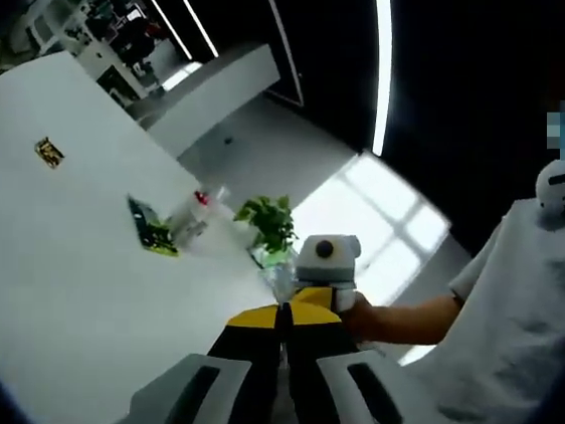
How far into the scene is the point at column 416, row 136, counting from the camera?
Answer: 7.2 feet.
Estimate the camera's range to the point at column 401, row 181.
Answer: 8.8 feet.
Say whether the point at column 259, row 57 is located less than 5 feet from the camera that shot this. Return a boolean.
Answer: False
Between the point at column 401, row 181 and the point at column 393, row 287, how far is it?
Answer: 4.8 feet.
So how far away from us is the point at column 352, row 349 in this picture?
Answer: 0.2 feet.
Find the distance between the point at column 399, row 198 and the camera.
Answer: 8.5 feet.
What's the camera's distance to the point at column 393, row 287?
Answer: 7.2 feet.
